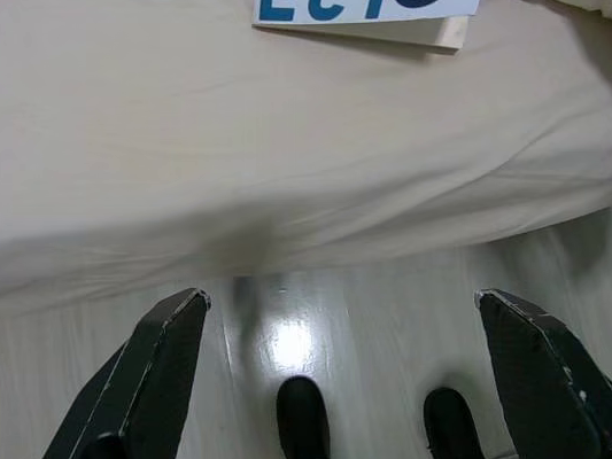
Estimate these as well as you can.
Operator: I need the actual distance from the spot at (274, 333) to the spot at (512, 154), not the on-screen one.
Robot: 46 centimeters.
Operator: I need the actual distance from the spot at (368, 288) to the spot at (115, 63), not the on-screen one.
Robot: 50 centimeters.
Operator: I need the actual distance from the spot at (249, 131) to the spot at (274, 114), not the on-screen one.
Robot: 2 centimeters.
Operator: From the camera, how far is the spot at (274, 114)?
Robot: 32 centimeters.
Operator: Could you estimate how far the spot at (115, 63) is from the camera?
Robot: 31 centimeters.
